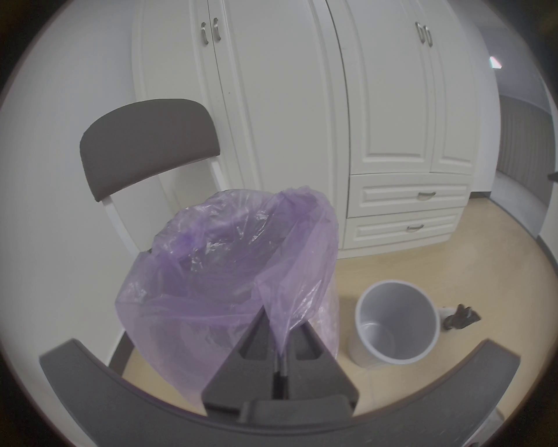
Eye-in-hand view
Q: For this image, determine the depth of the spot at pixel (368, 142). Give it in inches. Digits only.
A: 17.3
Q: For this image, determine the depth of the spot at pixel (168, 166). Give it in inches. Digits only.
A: 12.9
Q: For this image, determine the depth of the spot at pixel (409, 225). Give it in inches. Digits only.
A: 23.8
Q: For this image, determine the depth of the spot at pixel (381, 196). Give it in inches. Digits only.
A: 21.2
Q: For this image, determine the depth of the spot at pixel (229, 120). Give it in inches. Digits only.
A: 17.1
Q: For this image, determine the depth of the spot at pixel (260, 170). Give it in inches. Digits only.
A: 20.9
